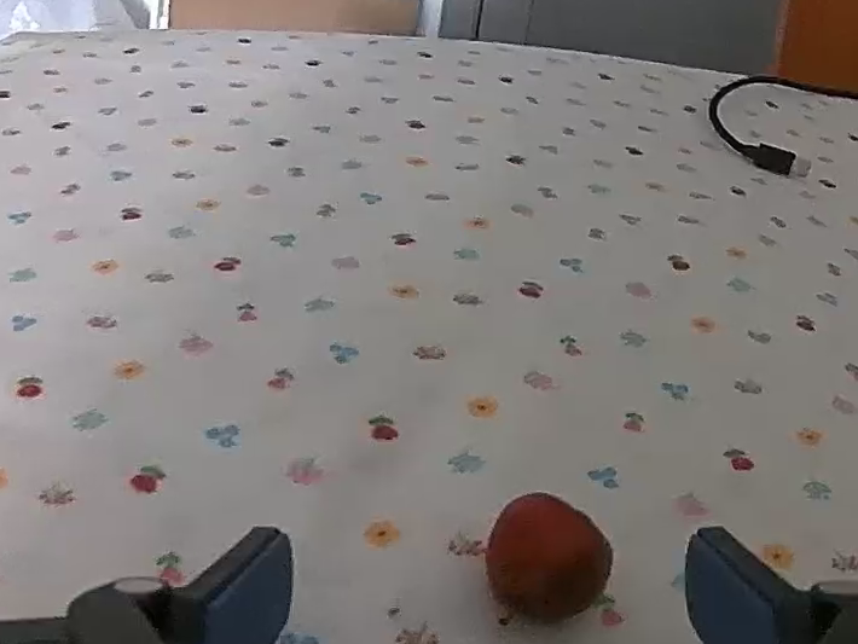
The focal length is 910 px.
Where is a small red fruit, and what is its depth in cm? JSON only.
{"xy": [549, 558], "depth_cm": 16.4}
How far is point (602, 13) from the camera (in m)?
1.598
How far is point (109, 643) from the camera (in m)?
0.084
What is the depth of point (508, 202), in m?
0.307
